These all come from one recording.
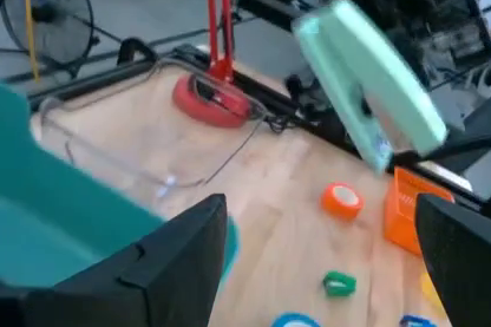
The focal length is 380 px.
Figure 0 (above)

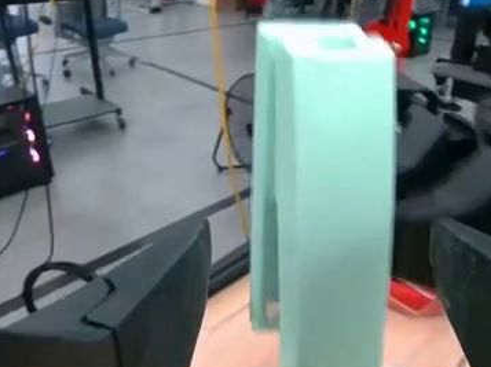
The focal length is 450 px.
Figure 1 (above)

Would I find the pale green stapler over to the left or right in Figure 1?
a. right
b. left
a
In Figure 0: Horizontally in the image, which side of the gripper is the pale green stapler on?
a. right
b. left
a
